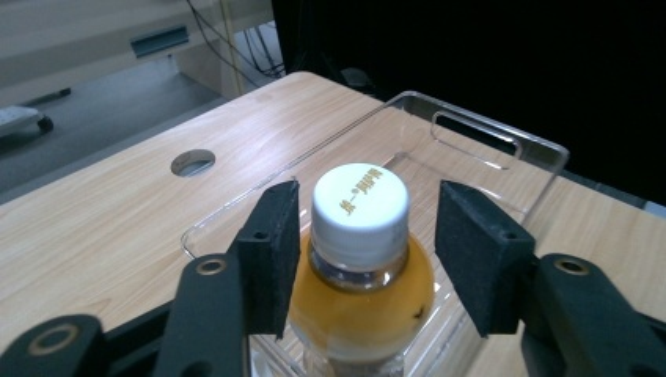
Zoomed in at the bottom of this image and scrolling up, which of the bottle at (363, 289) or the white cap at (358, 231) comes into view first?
The bottle
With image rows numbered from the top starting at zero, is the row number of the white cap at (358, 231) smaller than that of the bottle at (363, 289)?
Yes
